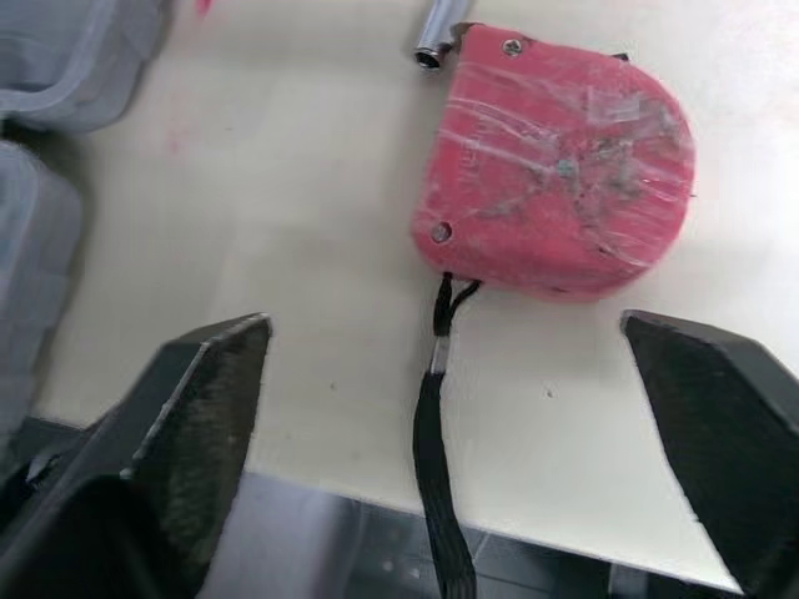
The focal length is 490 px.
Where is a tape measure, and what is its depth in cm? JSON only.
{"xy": [554, 175], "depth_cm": 10.7}
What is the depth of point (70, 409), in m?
0.126
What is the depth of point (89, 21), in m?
0.123
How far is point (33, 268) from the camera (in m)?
0.120
